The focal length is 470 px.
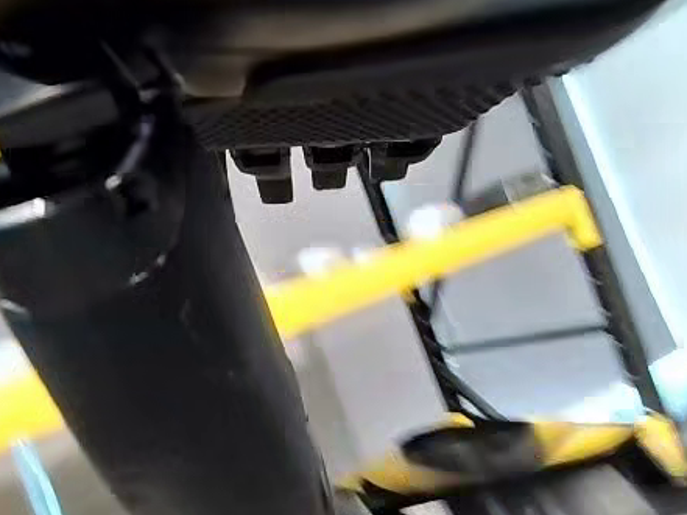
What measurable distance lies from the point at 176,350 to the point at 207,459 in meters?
0.021

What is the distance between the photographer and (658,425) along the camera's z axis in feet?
2.482

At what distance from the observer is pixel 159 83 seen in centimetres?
5.1

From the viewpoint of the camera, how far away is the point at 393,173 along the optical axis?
123mm

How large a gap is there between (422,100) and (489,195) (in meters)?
0.813

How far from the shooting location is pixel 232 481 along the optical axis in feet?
0.234

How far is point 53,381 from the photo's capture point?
0.056 meters

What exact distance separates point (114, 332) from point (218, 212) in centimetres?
2.0

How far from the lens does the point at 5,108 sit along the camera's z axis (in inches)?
1.79

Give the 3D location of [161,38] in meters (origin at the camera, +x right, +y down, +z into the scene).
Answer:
(-0.018, -0.021, 0.046)

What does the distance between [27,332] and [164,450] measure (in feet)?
0.084

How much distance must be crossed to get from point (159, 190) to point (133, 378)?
25mm

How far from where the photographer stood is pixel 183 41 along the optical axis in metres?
0.047

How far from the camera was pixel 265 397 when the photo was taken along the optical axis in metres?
0.070

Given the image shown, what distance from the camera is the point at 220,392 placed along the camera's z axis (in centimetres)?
6.4

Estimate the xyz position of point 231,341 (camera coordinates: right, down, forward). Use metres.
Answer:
(-0.016, 0.012, 0.063)

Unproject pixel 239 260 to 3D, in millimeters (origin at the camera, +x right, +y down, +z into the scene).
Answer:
(-15, 0, 65)
